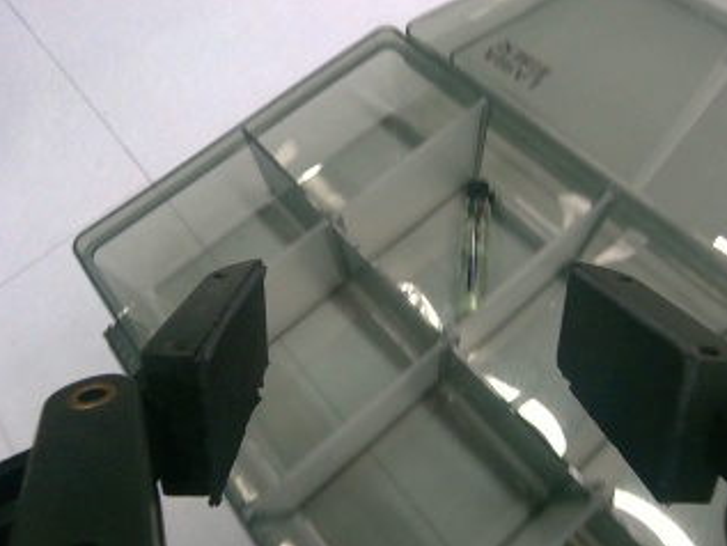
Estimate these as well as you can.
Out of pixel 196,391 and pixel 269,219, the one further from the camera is pixel 269,219.
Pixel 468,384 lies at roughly 6 inches from the camera.
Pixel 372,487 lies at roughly 6 inches from the camera.
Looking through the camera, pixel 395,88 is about 8 inches away.
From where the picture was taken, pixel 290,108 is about 7 inches away.
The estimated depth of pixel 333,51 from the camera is 9 inches.
